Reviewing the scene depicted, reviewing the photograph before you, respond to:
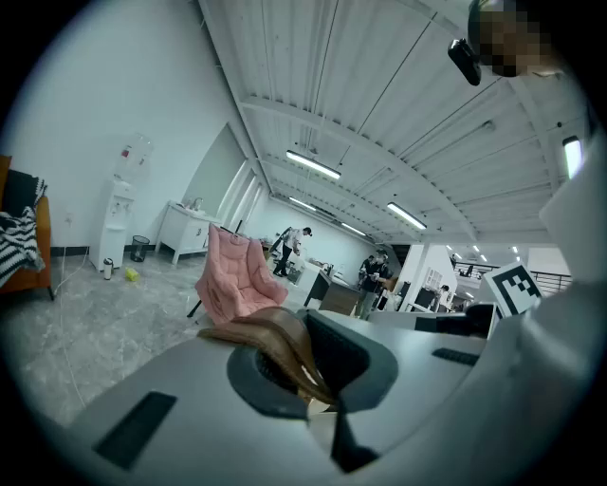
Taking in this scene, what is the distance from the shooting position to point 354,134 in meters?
1.767

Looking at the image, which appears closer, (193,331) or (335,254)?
(193,331)

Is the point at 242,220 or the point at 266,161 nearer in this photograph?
the point at 266,161

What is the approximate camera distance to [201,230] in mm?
2052

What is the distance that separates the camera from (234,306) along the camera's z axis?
79.3 cm

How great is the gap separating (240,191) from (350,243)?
12.713ft

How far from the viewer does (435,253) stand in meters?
3.500

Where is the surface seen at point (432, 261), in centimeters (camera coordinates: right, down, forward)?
(397.1, 61.0, 349.2)

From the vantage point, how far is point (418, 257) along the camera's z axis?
4005 millimetres

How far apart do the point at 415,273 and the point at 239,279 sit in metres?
4.650

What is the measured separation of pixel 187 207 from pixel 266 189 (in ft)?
9.680

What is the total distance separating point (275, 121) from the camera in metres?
2.179

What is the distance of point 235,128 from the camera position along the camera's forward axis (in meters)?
2.205

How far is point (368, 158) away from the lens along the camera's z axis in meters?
2.225

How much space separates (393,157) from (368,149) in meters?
0.440

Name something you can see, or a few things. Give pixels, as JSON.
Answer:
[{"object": "brown strap", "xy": [284, 343]}]

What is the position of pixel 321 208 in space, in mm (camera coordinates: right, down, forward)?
(562, -1079, 4530)

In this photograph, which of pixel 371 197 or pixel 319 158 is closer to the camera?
pixel 319 158
